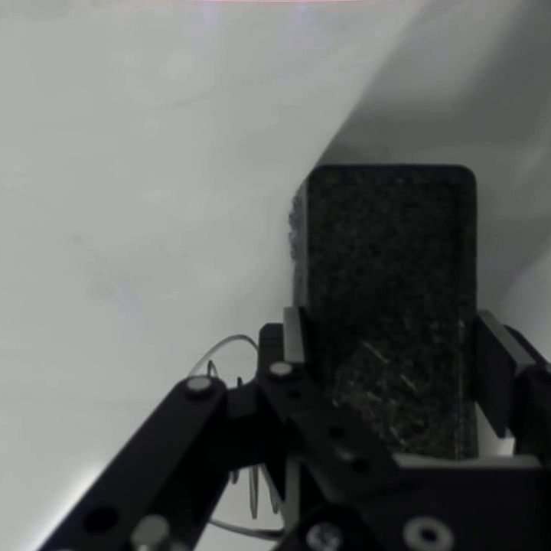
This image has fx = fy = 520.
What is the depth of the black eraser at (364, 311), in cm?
15.3
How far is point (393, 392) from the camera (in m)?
0.152
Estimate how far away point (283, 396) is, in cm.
11.3
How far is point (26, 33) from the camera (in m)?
0.174
